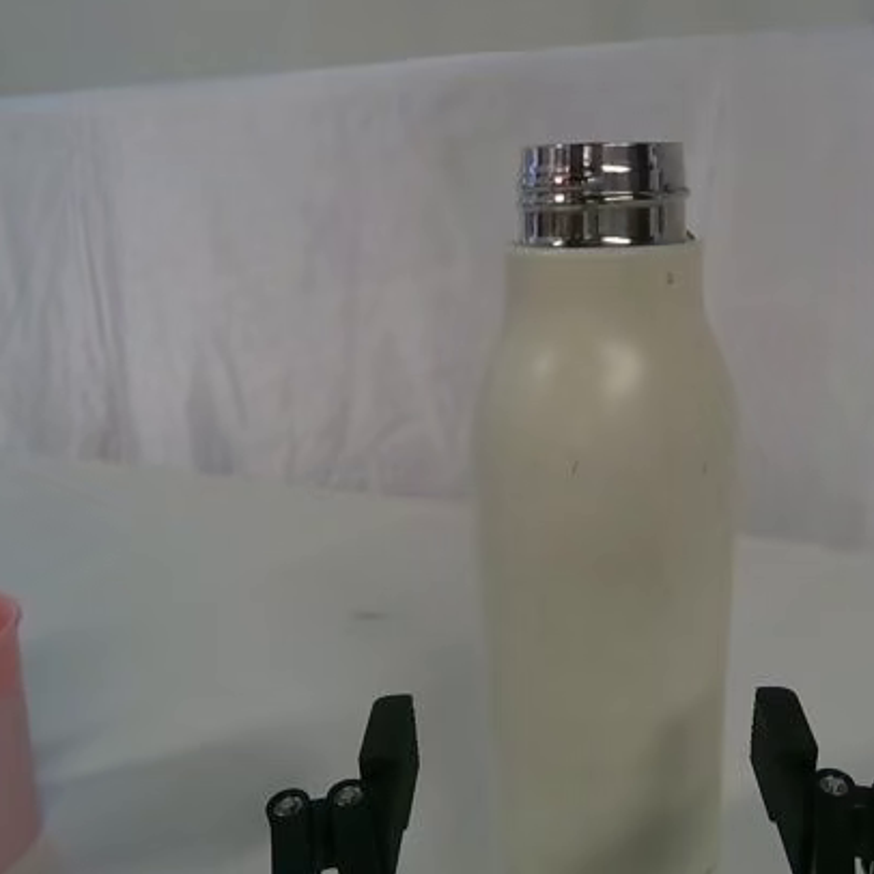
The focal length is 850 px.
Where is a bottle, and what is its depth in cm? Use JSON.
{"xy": [603, 407], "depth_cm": 19.1}
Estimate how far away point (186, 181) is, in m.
0.69
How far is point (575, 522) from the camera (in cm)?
19.5
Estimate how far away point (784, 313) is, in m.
0.55
